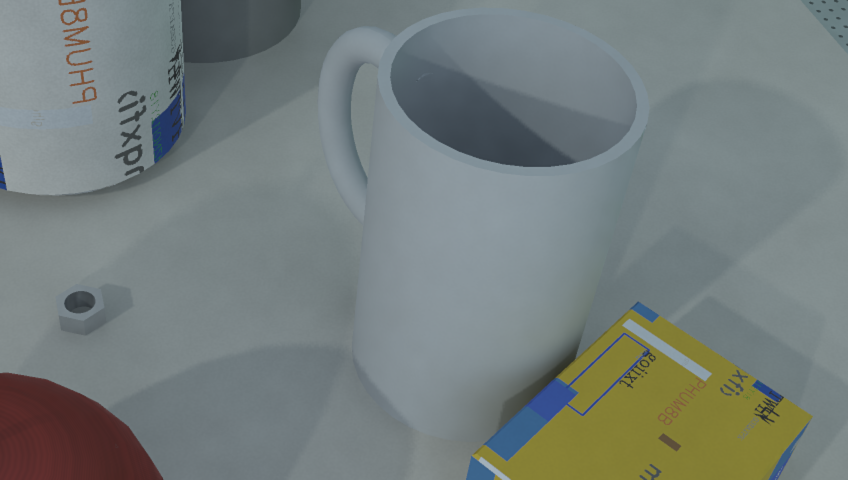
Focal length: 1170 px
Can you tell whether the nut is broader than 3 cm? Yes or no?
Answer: no
